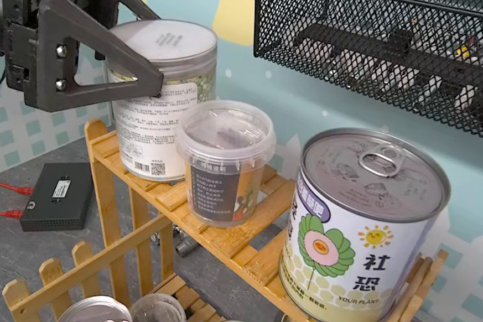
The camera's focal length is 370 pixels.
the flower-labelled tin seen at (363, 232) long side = 11.1 centimetres
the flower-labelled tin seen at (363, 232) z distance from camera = 17.7 centimetres
